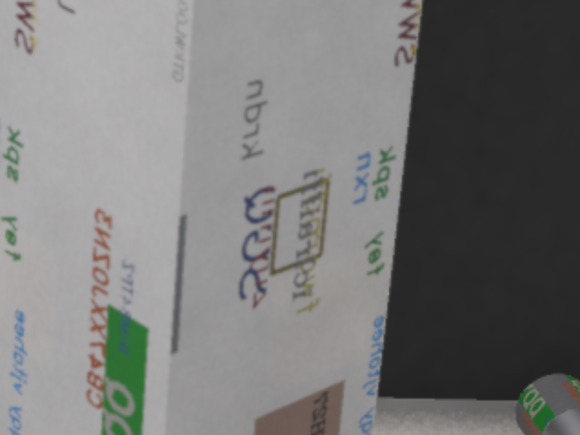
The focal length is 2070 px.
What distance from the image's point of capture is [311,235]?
0.255m

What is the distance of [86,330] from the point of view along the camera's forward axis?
25.6cm

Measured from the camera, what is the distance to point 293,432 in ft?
0.879

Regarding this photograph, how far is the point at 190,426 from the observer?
25.2 centimetres

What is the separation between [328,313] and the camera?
26.4cm

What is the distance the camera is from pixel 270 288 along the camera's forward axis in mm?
253

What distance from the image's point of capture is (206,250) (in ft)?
0.795

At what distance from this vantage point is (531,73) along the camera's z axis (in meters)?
0.379
